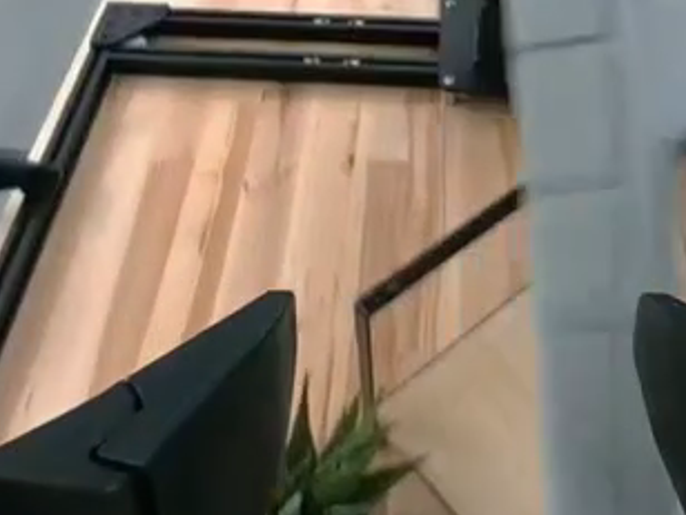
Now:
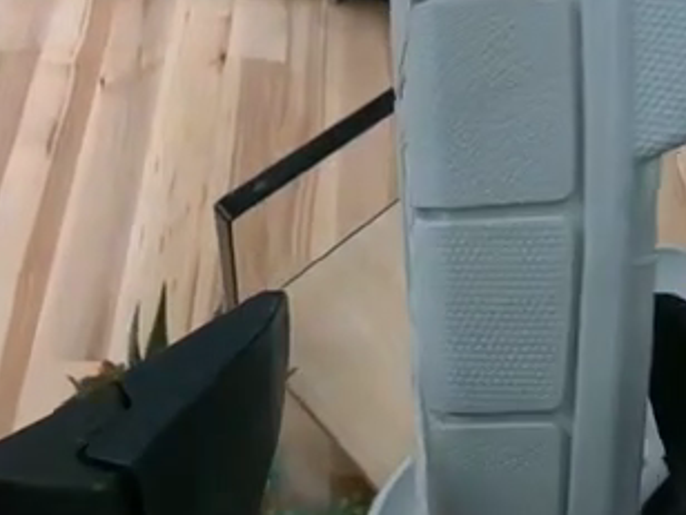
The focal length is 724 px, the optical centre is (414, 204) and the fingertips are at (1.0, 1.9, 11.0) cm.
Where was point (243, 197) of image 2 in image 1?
[380, 293]
